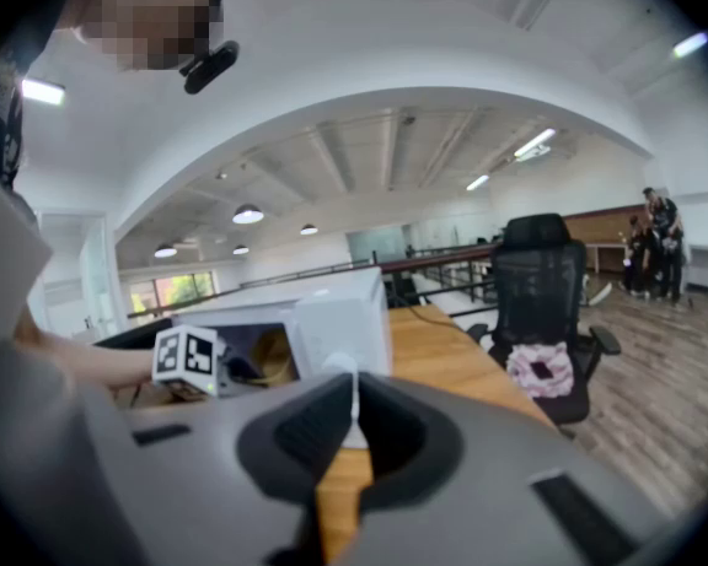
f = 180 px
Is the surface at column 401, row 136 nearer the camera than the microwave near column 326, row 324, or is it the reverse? the microwave near column 326, row 324
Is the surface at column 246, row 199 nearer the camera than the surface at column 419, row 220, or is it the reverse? the surface at column 246, row 199
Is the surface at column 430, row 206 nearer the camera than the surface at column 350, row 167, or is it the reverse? the surface at column 350, row 167
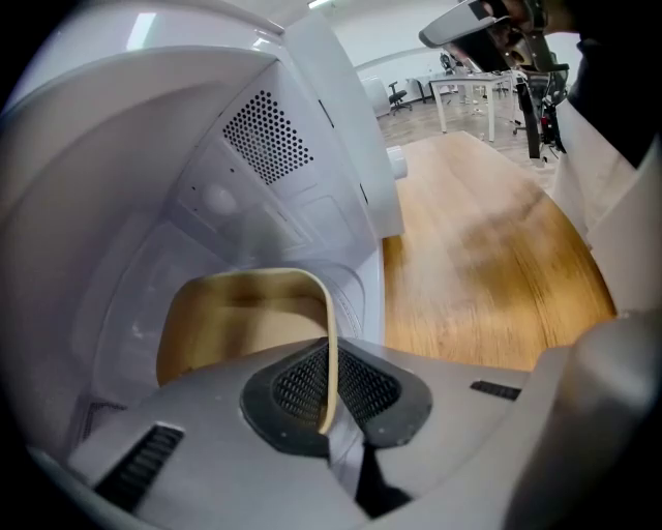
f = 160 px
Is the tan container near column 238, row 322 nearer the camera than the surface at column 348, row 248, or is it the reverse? the tan container near column 238, row 322
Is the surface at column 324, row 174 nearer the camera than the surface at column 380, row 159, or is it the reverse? the surface at column 324, row 174
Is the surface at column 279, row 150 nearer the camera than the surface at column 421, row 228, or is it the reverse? the surface at column 279, row 150
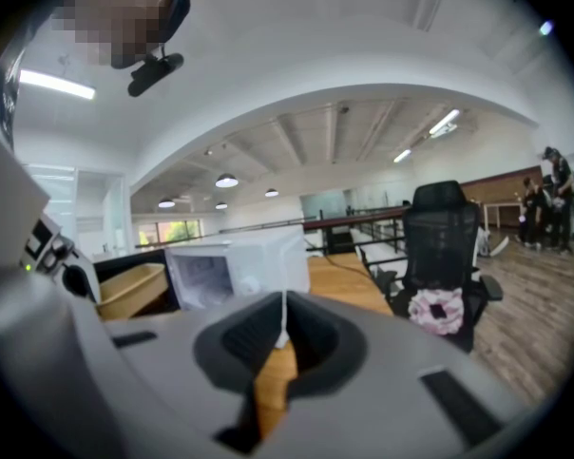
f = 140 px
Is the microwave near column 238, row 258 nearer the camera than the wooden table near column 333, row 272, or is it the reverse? the microwave
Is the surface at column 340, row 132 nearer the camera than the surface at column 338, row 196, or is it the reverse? the surface at column 340, row 132
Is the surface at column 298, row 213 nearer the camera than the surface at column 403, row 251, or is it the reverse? the surface at column 403, row 251
